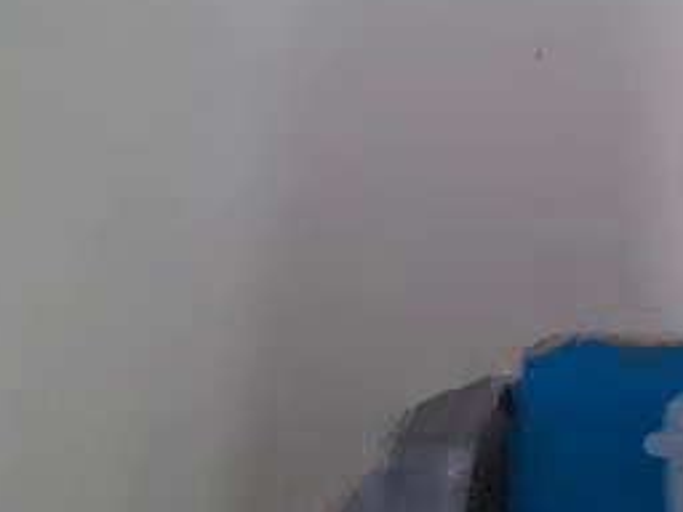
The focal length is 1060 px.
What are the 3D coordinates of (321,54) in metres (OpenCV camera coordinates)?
(-0.002, -0.027, 0.148)

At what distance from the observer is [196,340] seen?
0.424 ft

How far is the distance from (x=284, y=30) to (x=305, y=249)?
3.6 centimetres

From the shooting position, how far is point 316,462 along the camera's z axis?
117mm

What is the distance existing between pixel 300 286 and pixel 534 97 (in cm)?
3.9

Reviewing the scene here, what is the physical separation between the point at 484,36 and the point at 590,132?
2.1cm

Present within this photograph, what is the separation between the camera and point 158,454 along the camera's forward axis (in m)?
0.123

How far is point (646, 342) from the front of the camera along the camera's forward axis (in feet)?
0.321

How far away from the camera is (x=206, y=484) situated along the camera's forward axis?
0.390 ft

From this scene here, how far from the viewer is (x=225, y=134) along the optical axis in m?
0.145

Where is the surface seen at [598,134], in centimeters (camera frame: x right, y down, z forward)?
(3.3, -1.6, 13.3)

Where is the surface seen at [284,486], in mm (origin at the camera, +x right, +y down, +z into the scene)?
(-6, 25, 117)

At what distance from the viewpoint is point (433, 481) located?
81 millimetres

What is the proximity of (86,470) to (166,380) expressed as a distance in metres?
0.013

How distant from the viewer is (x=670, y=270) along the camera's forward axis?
120 mm

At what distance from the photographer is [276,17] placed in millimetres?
153
